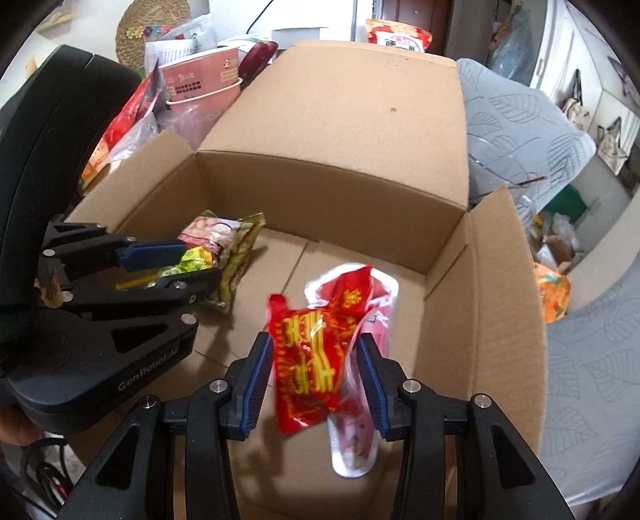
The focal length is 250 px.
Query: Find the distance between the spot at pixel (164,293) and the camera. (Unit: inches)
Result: 3.9
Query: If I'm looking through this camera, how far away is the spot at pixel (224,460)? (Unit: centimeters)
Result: 4.7
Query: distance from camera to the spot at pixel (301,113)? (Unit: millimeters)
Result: 181
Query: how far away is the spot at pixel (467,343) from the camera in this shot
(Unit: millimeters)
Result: 104
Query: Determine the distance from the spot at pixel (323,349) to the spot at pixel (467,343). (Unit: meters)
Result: 0.082
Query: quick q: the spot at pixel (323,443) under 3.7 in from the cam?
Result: nope
